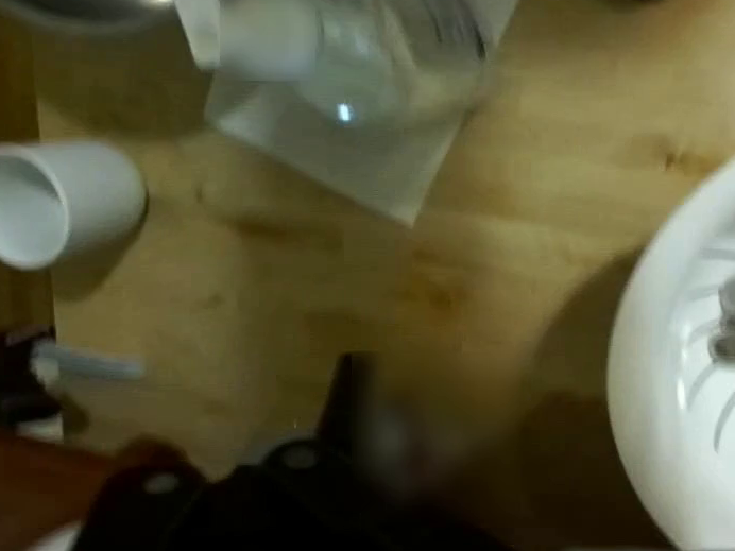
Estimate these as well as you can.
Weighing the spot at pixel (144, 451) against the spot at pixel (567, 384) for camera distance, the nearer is the spot at pixel (567, 384).
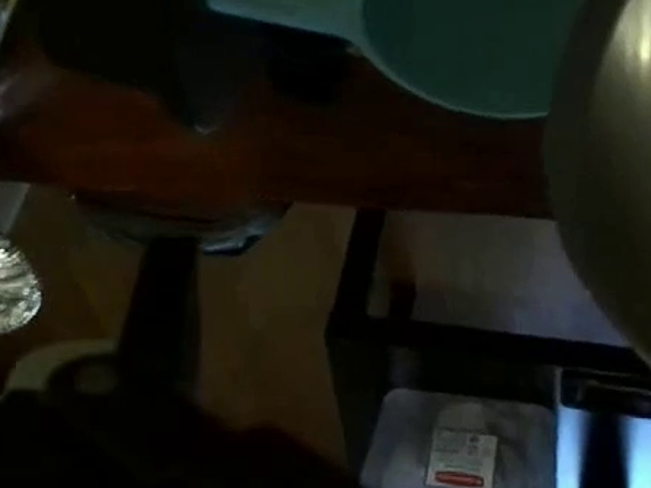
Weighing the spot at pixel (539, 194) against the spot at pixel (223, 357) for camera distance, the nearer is the spot at pixel (539, 194).
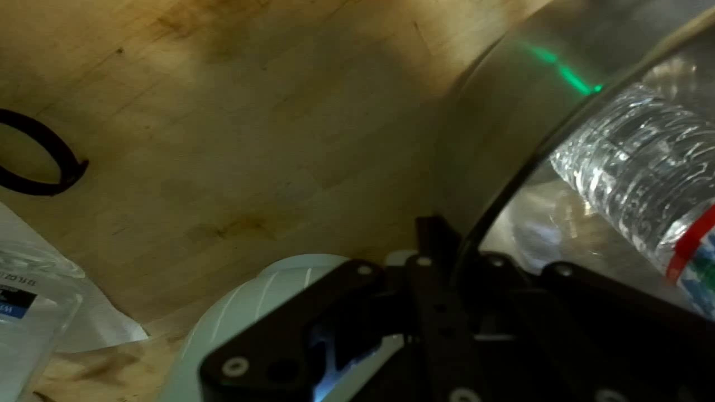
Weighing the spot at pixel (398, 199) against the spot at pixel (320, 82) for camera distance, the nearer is the spot at pixel (320, 82).
